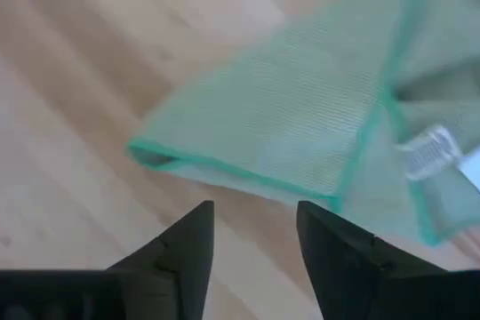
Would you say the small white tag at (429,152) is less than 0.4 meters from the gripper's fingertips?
yes

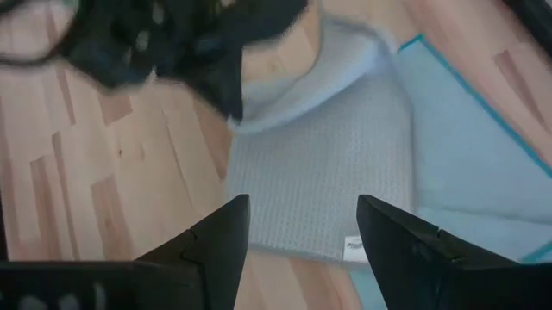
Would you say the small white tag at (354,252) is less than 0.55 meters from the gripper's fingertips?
yes

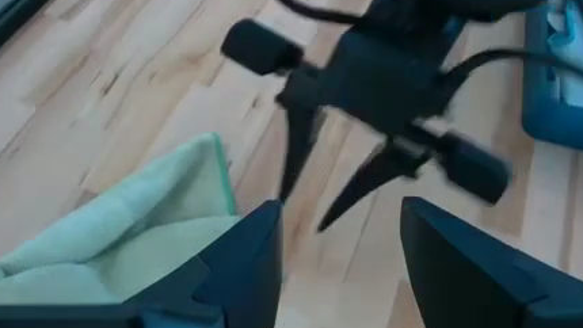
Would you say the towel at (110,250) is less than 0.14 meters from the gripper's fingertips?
no

